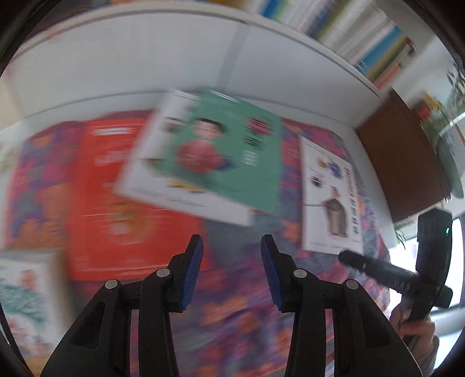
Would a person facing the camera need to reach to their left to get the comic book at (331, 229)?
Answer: yes
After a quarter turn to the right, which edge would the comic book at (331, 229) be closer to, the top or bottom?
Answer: bottom
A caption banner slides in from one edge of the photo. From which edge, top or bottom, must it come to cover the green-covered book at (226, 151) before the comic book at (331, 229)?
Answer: top
